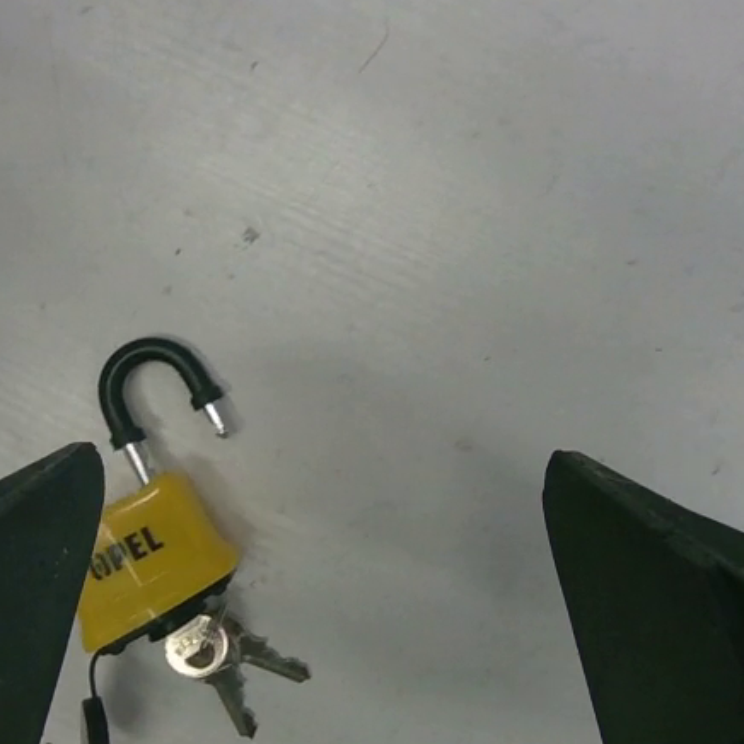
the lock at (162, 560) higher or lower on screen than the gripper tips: Lower.
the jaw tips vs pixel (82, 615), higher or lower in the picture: Higher.
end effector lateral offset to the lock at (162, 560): Left: 0.05 metres.
